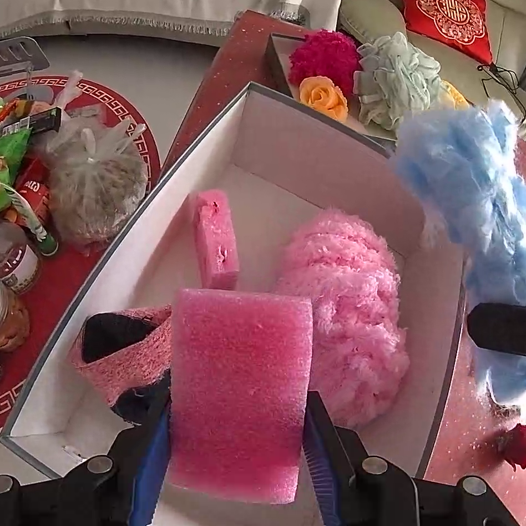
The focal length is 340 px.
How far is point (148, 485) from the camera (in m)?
0.077
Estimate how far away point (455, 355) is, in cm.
17.8
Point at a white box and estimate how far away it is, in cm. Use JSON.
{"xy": [282, 162], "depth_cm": 28.4}
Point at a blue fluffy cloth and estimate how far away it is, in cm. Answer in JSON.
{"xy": [455, 159], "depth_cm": 9.8}
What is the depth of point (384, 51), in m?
0.290
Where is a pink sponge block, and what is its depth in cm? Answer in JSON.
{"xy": [242, 349], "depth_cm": 9.9}
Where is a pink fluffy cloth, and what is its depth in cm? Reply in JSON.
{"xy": [338, 264], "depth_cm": 22.0}
